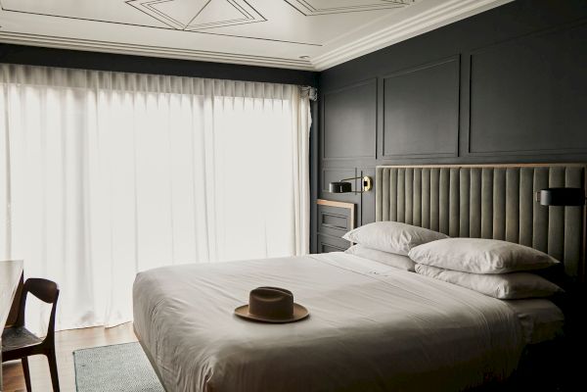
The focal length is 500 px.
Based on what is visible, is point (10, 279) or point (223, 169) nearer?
point (10, 279)

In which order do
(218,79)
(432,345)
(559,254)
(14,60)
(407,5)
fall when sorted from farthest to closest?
(218,79) > (14,60) > (407,5) > (559,254) > (432,345)

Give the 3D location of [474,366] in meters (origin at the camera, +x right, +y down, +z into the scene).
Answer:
(0.76, 0.72, 2.12)

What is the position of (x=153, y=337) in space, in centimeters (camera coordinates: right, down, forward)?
(-71, 71, 252)

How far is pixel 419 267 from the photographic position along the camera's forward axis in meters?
3.03

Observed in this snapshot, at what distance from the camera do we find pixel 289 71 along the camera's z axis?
16.1 feet

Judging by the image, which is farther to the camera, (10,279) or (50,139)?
(50,139)

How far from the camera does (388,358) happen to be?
6.41 feet

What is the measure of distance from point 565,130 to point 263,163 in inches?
111

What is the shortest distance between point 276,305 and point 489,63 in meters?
2.05

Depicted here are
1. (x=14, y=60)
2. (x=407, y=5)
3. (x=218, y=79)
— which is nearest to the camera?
(x=407, y=5)

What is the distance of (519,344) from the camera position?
7.50 feet

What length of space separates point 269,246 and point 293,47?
190 cm

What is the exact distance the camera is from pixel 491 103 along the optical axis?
121 inches

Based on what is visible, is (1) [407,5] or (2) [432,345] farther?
(1) [407,5]

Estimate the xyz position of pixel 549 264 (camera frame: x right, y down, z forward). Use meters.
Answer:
(1.29, 0.34, 2.52)

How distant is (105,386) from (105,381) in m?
0.07

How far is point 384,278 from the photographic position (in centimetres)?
289

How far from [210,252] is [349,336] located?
9.52 ft

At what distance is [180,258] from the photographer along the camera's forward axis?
15.0 ft

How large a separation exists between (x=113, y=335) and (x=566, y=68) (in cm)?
361

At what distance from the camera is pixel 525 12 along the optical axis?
9.34 ft

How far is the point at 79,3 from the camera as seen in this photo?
3.07m
